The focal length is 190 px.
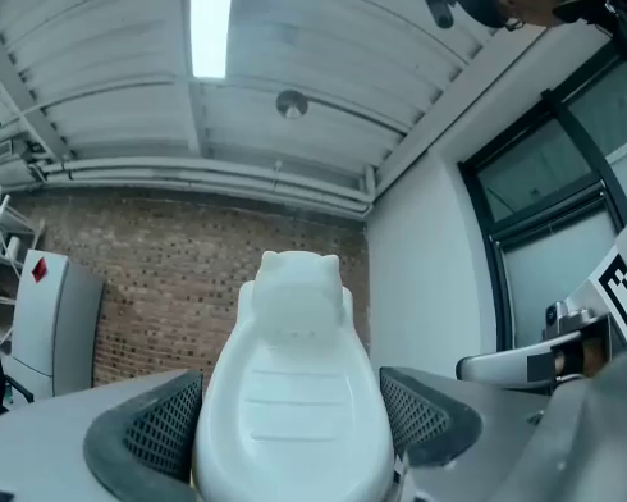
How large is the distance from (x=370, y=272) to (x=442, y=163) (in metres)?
1.237

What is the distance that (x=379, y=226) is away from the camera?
6.780ft

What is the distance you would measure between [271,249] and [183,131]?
1.432 metres

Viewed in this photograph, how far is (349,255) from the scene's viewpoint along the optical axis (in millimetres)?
2085

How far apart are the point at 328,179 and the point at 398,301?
141.4 cm

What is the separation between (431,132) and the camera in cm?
131.4

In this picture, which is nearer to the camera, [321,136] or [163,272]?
[163,272]

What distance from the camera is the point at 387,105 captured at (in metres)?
1.341

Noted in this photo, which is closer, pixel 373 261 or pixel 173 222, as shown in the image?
pixel 173 222

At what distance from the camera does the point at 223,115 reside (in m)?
1.389

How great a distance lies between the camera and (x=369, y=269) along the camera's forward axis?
2.107 metres

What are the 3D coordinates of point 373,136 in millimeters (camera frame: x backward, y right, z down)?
(-1629, 544, -1037)

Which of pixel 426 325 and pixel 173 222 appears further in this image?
pixel 173 222

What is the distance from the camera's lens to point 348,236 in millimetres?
2172

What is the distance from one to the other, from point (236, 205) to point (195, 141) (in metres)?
0.709

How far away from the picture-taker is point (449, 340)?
1035 millimetres

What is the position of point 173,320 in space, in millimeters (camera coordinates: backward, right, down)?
(-1283, -1153, 555)

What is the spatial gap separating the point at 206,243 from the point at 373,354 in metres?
1.912

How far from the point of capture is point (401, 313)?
4.993 feet

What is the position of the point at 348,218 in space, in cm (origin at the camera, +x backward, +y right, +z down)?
(-226.8, 41.2, -38.4)

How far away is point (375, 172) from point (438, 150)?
72.4 centimetres
